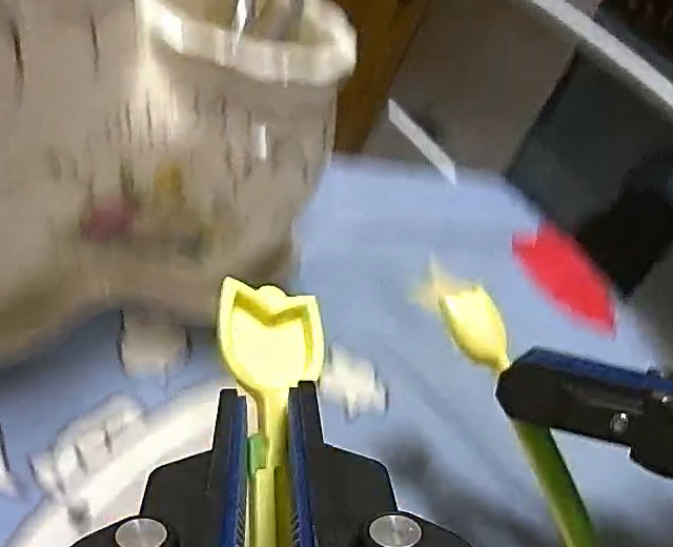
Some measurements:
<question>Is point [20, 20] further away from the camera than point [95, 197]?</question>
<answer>no</answer>
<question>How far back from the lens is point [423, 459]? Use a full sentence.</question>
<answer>Measured from the camera, point [423, 459] is 9.8 inches away.</answer>
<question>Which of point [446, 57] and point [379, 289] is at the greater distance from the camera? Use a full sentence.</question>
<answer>When point [446, 57] and point [379, 289] are compared by camera distance, the farther is point [446, 57].</answer>
